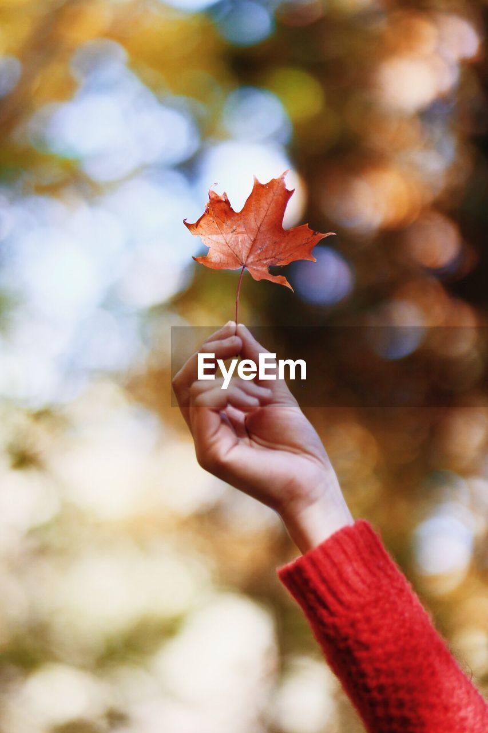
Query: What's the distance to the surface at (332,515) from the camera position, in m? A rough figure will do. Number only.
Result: 0.55
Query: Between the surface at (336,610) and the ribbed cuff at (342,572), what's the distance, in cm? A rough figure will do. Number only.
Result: 3
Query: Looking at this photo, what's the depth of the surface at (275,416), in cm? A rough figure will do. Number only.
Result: 60
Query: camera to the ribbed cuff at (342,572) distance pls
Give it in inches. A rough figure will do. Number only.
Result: 19
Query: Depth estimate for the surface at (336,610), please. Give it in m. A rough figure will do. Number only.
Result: 0.48
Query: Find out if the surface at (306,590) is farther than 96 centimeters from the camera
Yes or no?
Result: no
